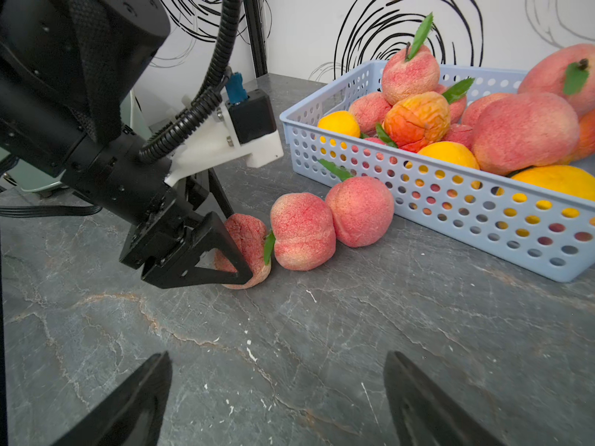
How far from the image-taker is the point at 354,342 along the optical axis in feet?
0.705

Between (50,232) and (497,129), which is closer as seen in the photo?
(497,129)

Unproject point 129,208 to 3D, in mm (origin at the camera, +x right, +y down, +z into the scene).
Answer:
(-119, -10, 167)

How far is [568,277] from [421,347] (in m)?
0.139

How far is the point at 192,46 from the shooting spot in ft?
2.114

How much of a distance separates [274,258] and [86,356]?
19.7cm

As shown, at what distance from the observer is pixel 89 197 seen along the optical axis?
159mm

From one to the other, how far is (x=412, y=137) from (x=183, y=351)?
1.026ft

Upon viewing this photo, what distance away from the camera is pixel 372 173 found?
29.4 cm

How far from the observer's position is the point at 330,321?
22.8cm

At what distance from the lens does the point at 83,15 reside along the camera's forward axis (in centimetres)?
9.7

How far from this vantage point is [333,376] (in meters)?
0.198

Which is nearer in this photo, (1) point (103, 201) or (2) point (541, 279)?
(1) point (103, 201)

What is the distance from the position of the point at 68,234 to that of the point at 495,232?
0.519 meters

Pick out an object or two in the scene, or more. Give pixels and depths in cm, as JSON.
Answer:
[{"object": "peach", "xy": [249, 232], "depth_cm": 24.5}, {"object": "basket", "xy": [468, 216], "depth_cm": 25.1}]

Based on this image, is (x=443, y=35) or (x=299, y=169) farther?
(x=443, y=35)

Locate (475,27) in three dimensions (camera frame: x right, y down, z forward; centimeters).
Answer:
(30.6, -31.6, 45.9)

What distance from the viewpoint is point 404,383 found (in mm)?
86
